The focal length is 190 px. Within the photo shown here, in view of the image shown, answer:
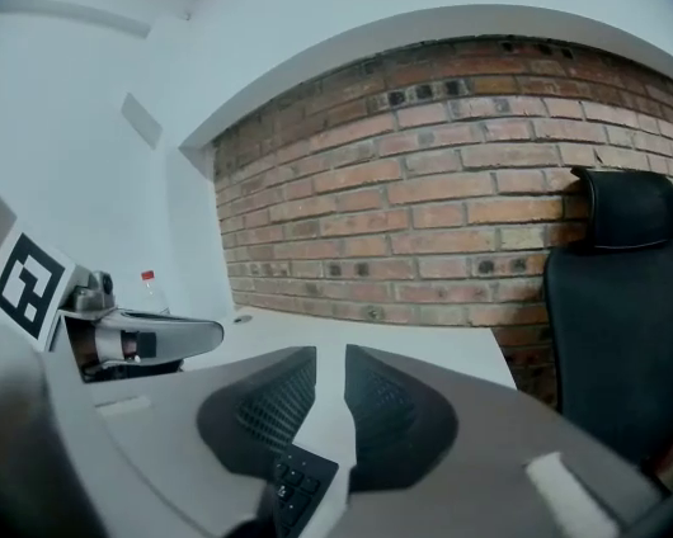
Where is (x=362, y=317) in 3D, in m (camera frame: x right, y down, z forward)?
(0.071, 0.134, 0.517)

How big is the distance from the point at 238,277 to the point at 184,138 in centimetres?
56.4

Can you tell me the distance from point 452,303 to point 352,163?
0.41 metres

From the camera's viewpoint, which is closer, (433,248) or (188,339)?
(188,339)

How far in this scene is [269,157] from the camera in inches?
20.89

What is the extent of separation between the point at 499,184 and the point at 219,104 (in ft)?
2.45

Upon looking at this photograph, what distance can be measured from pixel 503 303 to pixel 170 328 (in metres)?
0.56

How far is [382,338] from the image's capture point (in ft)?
1.43

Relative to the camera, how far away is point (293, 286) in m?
0.60

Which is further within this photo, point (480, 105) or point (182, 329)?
point (480, 105)

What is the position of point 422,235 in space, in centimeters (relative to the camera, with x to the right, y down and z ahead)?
(19.3, -7.4, 40.8)

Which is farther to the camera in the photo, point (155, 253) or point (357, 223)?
point (155, 253)

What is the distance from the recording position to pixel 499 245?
34.0cm

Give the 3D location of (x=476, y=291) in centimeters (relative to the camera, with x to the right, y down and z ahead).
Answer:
(31.6, 5.3, 38.0)

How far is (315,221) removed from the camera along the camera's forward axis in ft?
1.68

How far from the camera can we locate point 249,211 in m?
0.61

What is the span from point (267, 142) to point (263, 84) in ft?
0.62

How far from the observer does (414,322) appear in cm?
45.8

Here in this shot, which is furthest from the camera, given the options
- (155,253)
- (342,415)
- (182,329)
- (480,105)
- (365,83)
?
(155,253)

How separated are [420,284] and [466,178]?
25.9 centimetres

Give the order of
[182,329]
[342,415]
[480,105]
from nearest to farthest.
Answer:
[182,329] < [342,415] < [480,105]

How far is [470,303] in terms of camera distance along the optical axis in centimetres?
39.1

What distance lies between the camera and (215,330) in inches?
5.86
